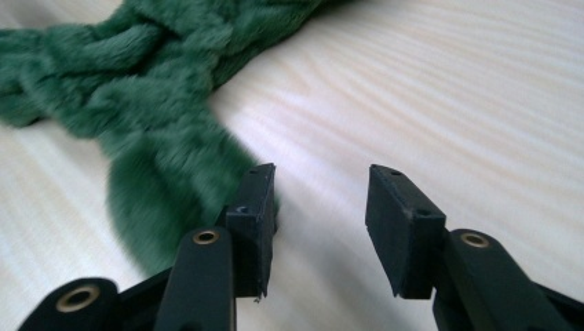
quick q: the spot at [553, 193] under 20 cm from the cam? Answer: yes
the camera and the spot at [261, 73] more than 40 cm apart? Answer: no
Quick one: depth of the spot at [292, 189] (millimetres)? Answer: Roughly 148 mm.
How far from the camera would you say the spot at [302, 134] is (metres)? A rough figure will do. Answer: Close to 0.16 m.
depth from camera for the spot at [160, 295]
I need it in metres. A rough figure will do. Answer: 0.06 m from the camera.
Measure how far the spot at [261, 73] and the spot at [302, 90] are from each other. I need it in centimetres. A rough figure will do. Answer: I get 3 cm.
